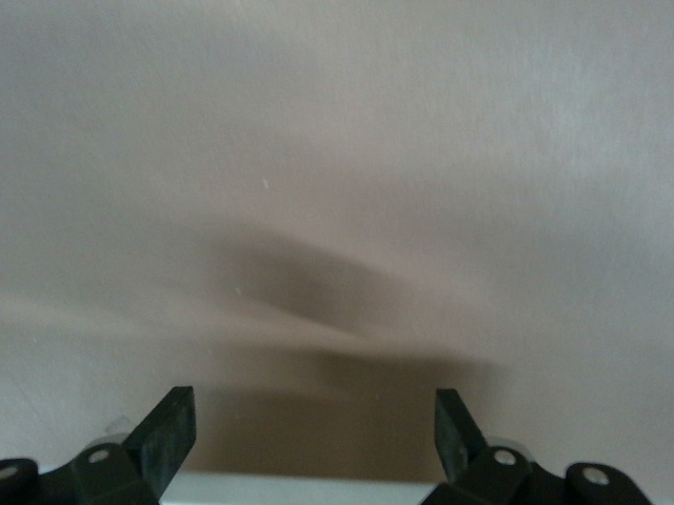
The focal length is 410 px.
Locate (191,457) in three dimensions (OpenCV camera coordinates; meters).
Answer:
(-0.092, 0.124, 0.250)

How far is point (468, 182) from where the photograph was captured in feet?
0.577

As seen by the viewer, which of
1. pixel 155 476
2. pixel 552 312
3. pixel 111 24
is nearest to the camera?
pixel 155 476

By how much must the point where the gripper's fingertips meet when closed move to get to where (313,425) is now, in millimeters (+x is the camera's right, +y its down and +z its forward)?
(-5, 35, 71)

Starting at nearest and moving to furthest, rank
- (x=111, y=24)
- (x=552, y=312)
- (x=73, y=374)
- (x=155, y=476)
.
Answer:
(x=155, y=476), (x=111, y=24), (x=552, y=312), (x=73, y=374)

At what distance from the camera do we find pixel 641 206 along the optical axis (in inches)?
6.95

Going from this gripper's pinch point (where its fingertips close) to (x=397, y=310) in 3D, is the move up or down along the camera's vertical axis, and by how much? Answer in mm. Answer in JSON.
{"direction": "up", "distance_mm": 36}

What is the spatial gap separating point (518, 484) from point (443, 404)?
44mm

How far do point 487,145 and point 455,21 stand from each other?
0.049m

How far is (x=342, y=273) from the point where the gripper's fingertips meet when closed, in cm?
6.4

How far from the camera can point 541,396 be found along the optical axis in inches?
8.65

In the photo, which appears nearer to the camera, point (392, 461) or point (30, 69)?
point (30, 69)

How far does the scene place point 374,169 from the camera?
176 millimetres

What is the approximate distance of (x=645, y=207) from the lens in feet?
0.580

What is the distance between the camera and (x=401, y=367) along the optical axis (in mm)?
216

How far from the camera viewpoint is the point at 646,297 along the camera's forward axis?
0.194 metres

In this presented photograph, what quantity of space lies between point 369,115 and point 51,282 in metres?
0.177

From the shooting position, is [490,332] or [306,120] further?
[490,332]

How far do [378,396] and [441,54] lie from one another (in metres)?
0.170

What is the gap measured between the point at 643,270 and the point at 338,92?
16.2 centimetres

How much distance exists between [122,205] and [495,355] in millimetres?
197

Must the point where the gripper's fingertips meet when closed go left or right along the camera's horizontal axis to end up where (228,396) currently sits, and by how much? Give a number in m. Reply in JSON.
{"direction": "left", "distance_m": 0.053}

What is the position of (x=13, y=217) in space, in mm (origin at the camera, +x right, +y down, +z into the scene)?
(-155, -19, 191)

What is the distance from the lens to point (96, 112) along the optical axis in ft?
0.560

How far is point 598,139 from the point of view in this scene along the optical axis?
0.546 ft

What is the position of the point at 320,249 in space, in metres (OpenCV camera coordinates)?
(-0.009, -0.003, 0.191)
